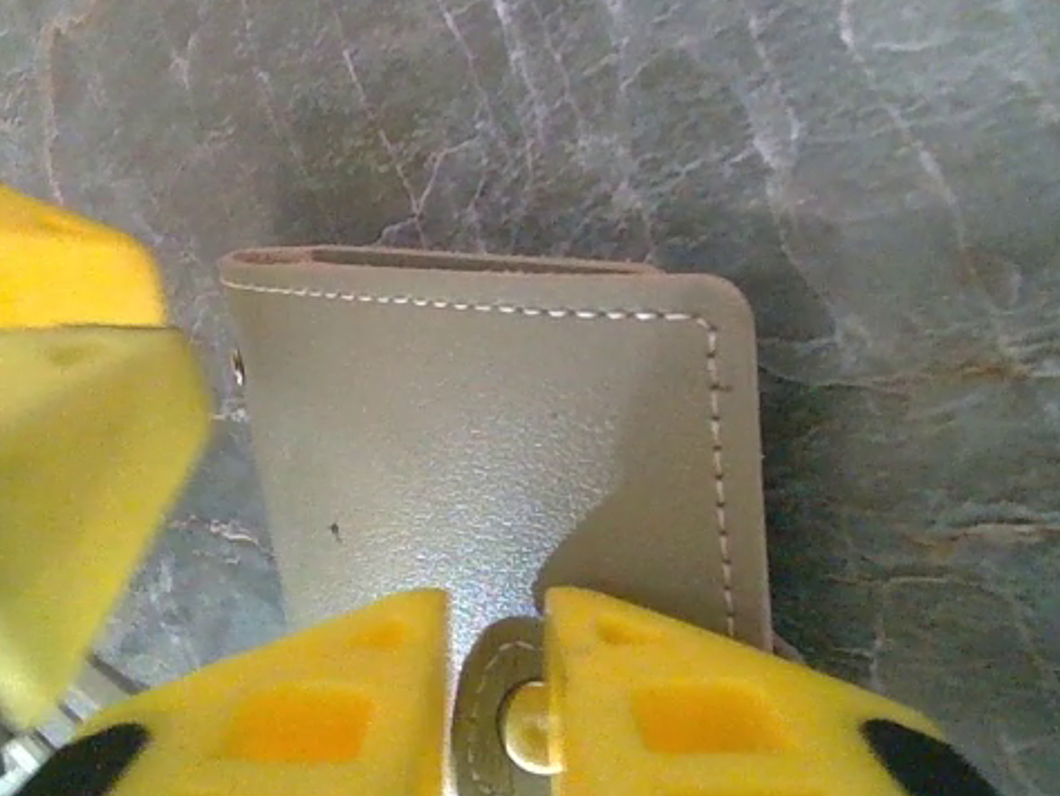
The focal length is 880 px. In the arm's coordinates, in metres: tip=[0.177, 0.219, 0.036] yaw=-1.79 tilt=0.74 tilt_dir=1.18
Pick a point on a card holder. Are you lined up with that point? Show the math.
Card holder: at (489, 415)
Where the gripper would land if it went straight down: (503, 625)
Offset right in the image: about -0.007 m
Offset up in the image: about 0.021 m
Image right, in the arm's axes = (cos(yaw), sin(yaw)) = (cos(-1.79), sin(-1.79)) = (-0.217, -0.976)
Image up, in the arm's axes = (-sin(yaw), cos(yaw)) = (0.976, -0.217)
Move = offset right * image right + offset up * image up = -0.007 * (-0.217, -0.976) + 0.021 * (0.976, -0.217) = (0.022, 0.002) m
Goal = tip + move = (0.177, 0.219) + (0.022, 0.002) = (0.199, 0.221) m
Length of the move = sqrt(0.022^2 + 0.002^2) = 0.022 m
Lined up (within 0.02 m)? 0.022 >= 0.02, so no
